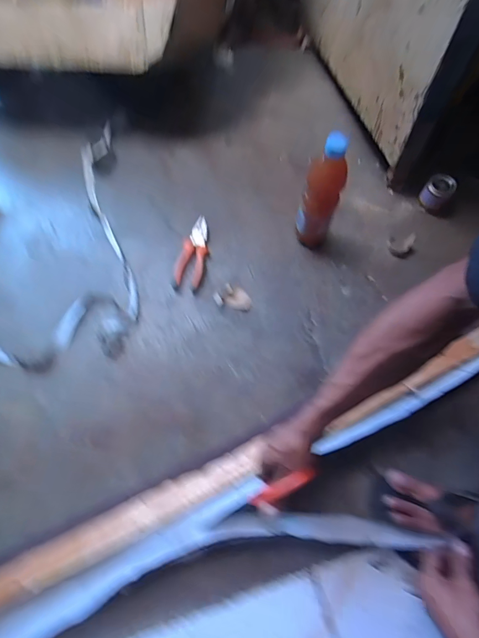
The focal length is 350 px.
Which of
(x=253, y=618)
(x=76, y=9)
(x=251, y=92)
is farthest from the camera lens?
(x=251, y=92)

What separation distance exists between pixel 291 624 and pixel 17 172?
1.018 metres

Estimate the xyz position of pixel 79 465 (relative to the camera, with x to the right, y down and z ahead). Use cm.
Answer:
(-26.4, 24.2, 57.9)

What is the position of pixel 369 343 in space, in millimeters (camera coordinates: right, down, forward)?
(152, 28, 411)

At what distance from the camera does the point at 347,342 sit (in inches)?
26.05

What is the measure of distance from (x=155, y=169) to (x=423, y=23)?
56.9 cm

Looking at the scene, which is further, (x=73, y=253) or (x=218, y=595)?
(x=73, y=253)

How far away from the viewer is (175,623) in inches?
19.66

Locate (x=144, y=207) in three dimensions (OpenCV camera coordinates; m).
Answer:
(-0.211, -0.249, 0.780)

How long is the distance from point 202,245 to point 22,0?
0.562 meters

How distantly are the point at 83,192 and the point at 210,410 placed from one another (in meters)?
0.558

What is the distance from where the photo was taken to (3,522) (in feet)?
1.769

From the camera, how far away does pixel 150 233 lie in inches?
29.71

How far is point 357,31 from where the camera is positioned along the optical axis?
70.6 centimetres

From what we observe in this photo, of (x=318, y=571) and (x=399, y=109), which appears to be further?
(x=399, y=109)

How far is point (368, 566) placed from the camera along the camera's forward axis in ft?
1.720

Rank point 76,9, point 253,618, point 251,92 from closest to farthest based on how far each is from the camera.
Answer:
point 253,618, point 76,9, point 251,92

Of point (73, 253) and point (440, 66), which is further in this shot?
point (73, 253)

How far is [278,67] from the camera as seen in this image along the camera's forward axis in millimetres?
941

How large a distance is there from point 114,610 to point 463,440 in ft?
1.964

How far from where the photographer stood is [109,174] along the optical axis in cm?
80.7

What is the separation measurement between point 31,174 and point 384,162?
0.813 m

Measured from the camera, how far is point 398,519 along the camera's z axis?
0.531 metres
